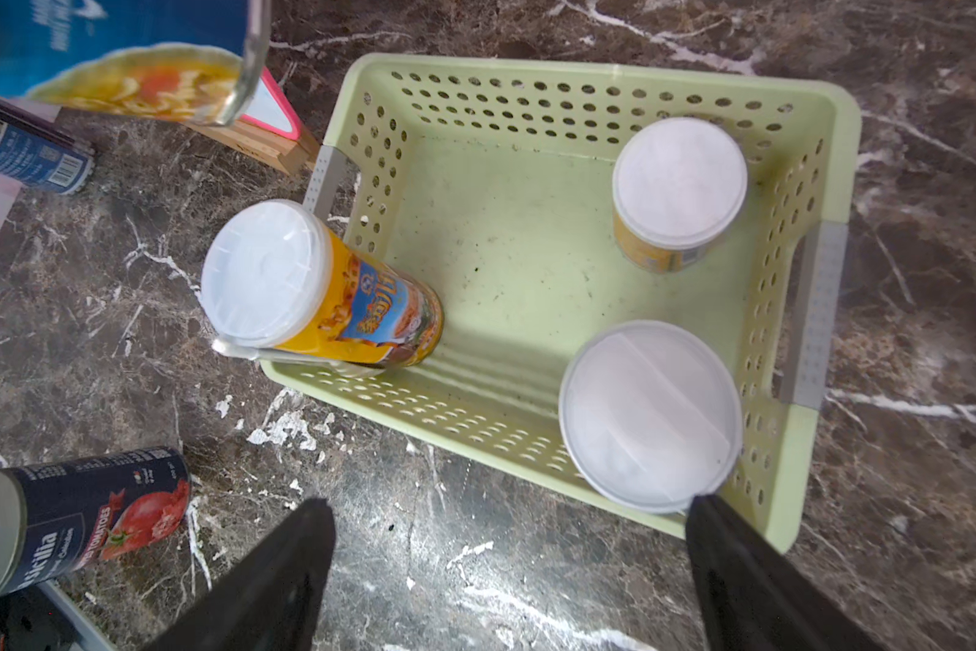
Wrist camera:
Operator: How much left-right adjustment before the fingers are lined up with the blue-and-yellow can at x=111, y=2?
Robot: left: 10.5 cm
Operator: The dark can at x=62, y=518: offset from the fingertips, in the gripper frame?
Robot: left: 29.3 cm, then down: 16.0 cm, then forward: 11.3 cm
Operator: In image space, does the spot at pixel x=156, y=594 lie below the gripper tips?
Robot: yes
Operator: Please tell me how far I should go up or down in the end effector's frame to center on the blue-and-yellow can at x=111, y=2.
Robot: up: 10.2 cm
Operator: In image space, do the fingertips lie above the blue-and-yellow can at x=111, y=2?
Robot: no
